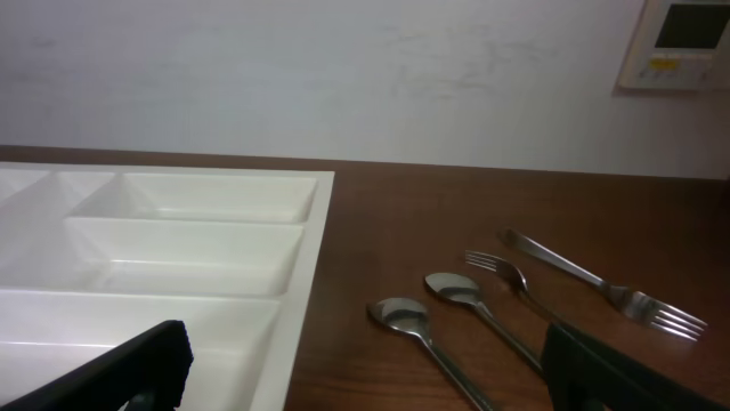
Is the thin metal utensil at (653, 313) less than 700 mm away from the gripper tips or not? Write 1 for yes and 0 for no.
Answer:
1
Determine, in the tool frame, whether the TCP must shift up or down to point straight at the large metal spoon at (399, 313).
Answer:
Down.
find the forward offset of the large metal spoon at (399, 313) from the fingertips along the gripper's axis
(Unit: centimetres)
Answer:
About 18.5 cm.
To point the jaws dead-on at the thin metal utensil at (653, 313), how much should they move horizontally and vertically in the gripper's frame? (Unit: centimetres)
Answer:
26.3 cm right, 15.7 cm down.
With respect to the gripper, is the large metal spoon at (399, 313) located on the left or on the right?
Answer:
Right.
